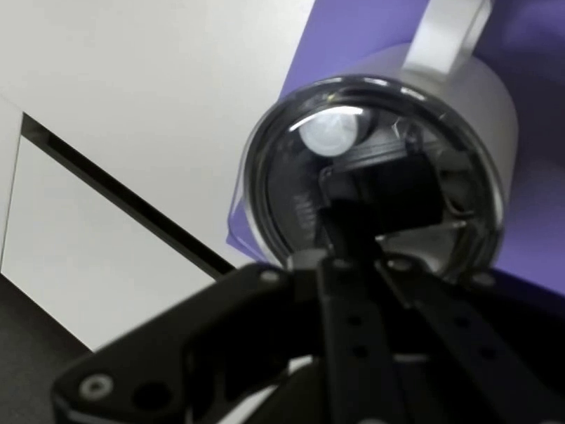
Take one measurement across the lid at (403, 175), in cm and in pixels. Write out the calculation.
Physical span ≈ 7.9 cm
Edge pixels: (244, 163), (497, 183)
Span in pixels = sqrt((497 - 244)^2 + (183 - 163)^2) = 254 px
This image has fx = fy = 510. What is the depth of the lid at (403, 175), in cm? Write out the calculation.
Depth = focal length * physical span / span in pixels = 510 * 7.9 / 254 = 15.9 cm
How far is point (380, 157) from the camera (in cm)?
16.3
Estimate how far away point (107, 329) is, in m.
0.429
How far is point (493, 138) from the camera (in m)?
0.164
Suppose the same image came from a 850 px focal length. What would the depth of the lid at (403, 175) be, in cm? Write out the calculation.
Depth = focal length * physical span / span in pixels = 850 * 7.9 / 254 = 26.4 cm
